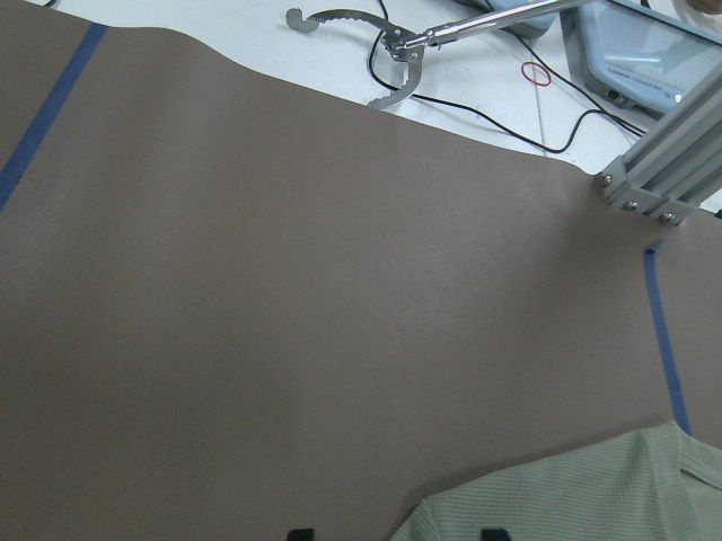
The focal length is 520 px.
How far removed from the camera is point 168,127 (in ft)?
1.02

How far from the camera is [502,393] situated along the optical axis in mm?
289

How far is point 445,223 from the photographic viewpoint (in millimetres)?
340

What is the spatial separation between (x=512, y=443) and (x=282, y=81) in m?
0.27

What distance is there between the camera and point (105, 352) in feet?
0.78

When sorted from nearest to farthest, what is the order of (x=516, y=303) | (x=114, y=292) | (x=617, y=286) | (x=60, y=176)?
(x=114, y=292) < (x=60, y=176) < (x=516, y=303) < (x=617, y=286)

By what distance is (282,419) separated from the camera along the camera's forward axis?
24.7 centimetres

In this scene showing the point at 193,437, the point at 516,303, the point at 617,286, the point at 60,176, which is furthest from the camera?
the point at 617,286

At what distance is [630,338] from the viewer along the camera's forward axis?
0.34 meters

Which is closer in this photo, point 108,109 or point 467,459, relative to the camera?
point 467,459

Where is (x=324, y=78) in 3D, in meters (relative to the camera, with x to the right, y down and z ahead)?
(-0.038, -0.200, 0.536)

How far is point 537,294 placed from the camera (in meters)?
0.33

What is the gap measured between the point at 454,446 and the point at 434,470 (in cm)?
1.7

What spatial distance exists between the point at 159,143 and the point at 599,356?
0.29m

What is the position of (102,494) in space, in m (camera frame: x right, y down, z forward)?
(-0.104, 0.089, 0.210)

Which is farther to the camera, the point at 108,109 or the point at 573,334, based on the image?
the point at 573,334

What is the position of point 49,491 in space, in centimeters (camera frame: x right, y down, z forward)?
(-12.3, 8.6, 20.6)

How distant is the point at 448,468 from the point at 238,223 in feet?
0.56

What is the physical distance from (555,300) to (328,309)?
15.1 centimetres

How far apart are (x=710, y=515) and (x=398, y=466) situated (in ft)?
0.61

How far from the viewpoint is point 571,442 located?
11.31 inches

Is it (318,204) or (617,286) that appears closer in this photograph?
(318,204)

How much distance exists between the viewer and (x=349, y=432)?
25.3cm
